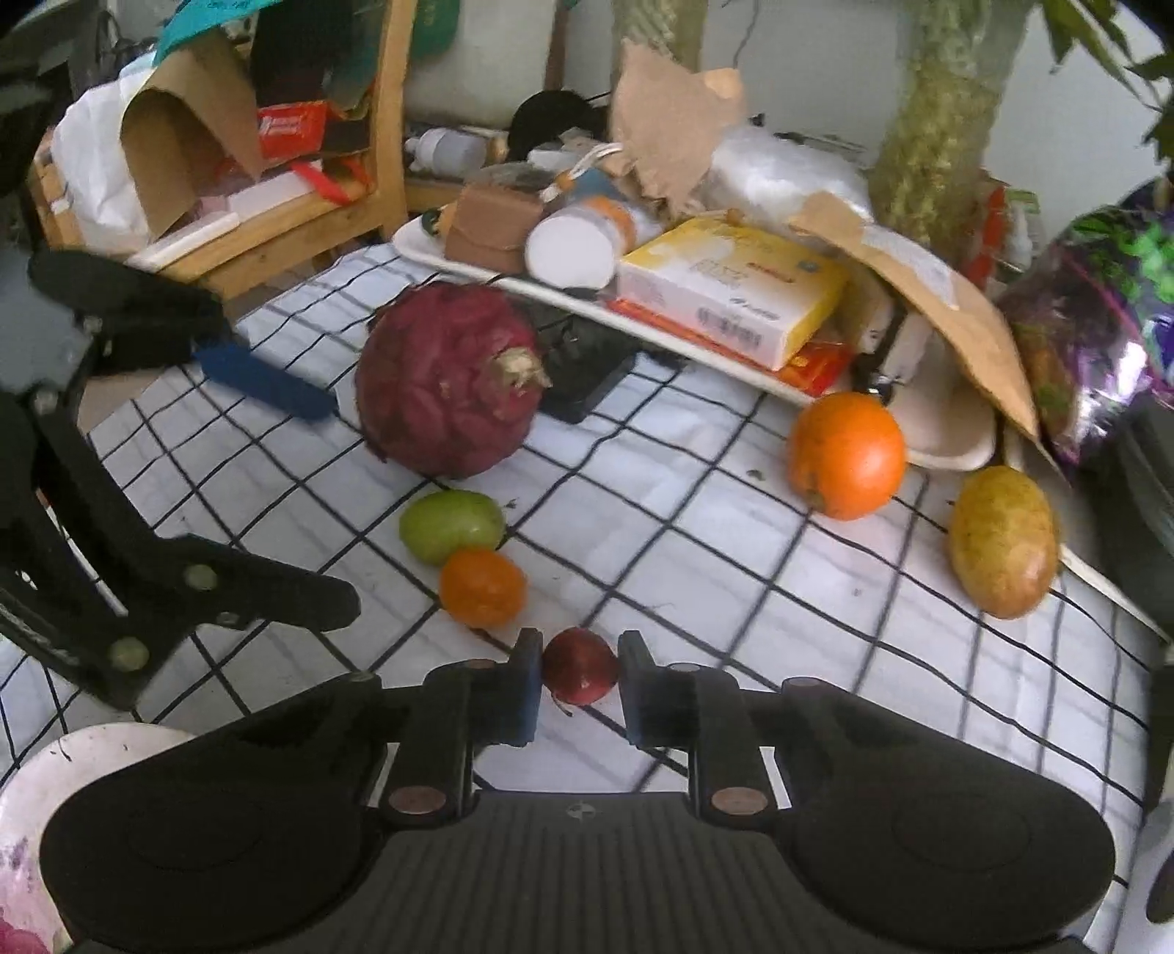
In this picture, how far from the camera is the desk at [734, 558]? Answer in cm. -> Estimated at 20.6cm.
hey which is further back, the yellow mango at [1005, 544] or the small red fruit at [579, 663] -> The yellow mango is the more distant one.
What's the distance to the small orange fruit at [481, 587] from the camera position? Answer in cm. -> Depth: 17.5cm.
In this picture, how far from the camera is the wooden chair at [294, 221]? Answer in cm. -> Looks like 58.1cm.
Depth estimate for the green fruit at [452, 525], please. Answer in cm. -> The depth is 18.9cm.
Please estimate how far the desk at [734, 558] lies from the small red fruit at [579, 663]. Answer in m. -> That's roughly 0.090m.
